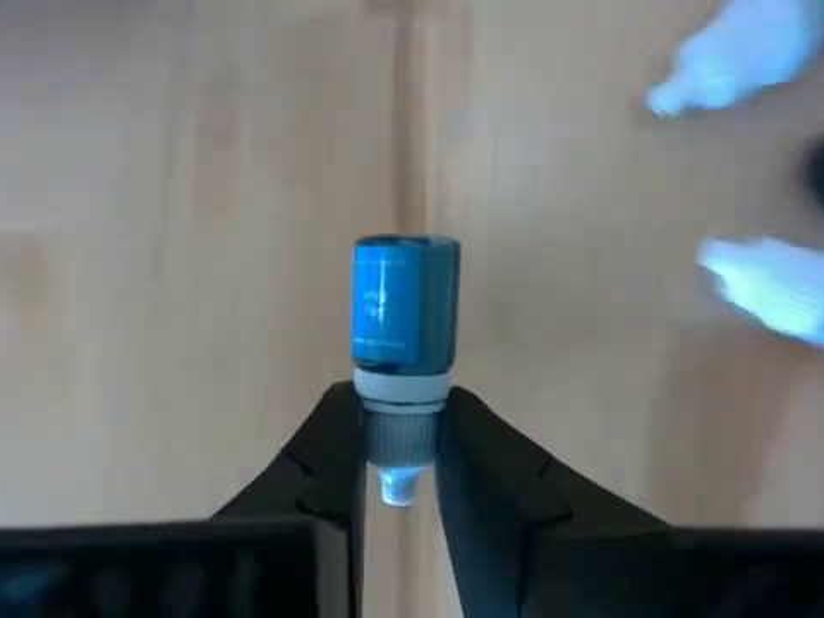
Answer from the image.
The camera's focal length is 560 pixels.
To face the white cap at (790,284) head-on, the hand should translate 0.074 m right and 0.025 m up.
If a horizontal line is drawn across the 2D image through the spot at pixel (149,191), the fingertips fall below it.
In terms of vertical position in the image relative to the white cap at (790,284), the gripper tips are further down.
